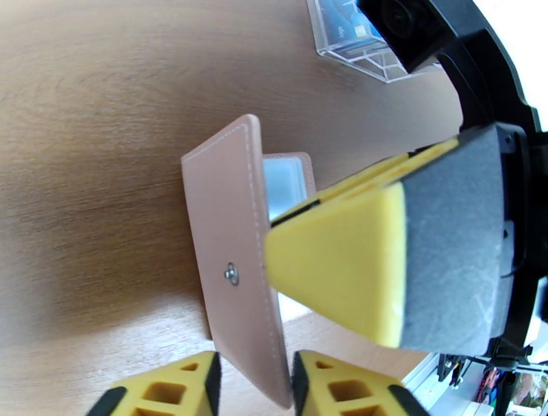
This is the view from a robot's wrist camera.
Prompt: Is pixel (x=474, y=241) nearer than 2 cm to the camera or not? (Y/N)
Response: N

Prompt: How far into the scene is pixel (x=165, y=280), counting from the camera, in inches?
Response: 5.6 in

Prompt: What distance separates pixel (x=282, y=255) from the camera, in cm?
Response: 7.0 cm

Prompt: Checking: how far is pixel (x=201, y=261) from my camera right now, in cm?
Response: 13.5 cm

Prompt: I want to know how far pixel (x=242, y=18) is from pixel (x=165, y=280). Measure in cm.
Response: 17.7 cm

